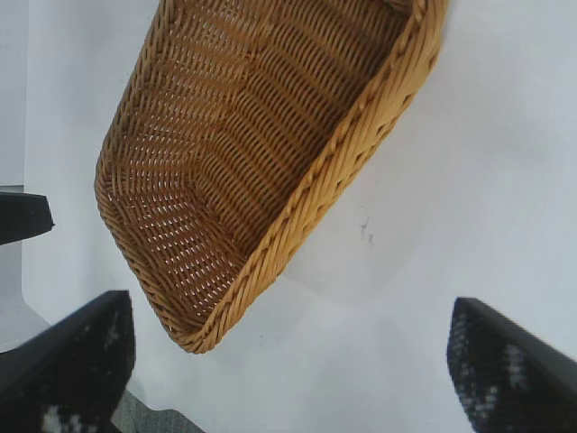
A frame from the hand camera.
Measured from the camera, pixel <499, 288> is 25.2 cm away.
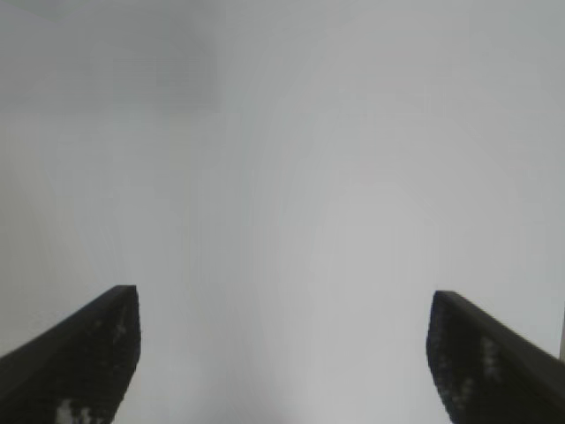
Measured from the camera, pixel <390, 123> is 29.8 cm away.
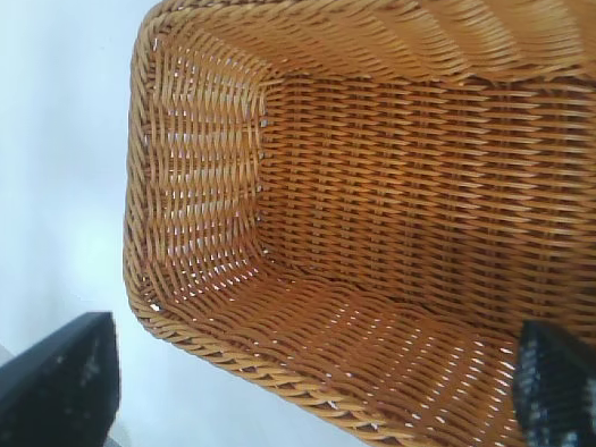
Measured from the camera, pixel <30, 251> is 56.8 cm away.
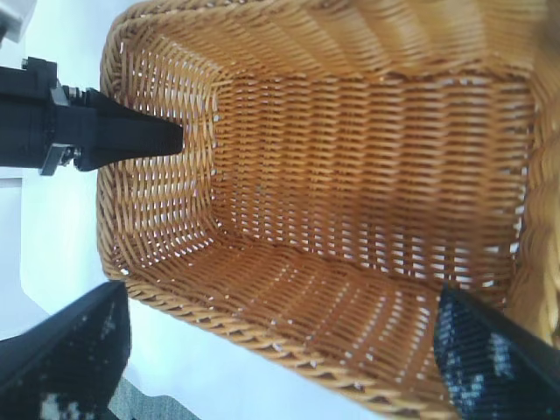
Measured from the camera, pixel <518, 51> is 19.9 cm away.
